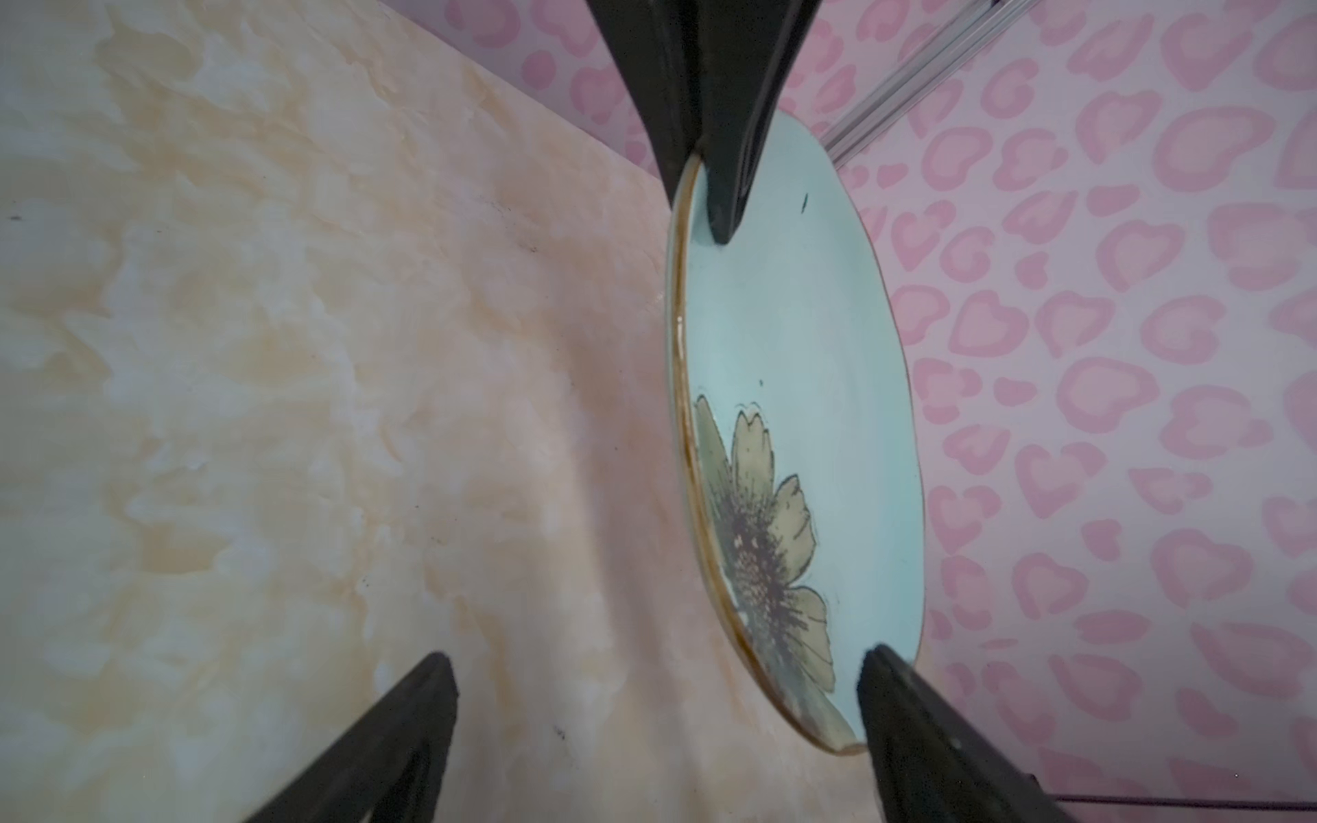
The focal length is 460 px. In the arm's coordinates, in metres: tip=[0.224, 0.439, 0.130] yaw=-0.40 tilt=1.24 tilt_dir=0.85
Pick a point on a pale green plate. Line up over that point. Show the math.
Pale green plate: at (789, 378)
Spot straight below the gripper: (423, 726)
Offset right in the image ≈ 0.055 m
Offset up in the image ≈ 0.096 m
Image right, in the arm's axes = (cos(yaw), sin(yaw)) = (cos(-0.40), sin(-0.40)) = (0.921, -0.389)
Image up, in the arm's axes = (-sin(yaw), cos(yaw)) = (0.389, 0.921)
Move = offset right · image right + offset up · image up = 0.055 · (0.921, -0.389) + 0.096 · (0.389, 0.921) = (0.088, 0.067) m
New position = tip + move = (0.224, 0.439) + (0.088, 0.067) = (0.312, 0.506) m
Length of the move = √(0.088² + 0.067²) = 0.111 m
Already lined up (within 0.02 m)? 0.111 ≥ 0.02, so no
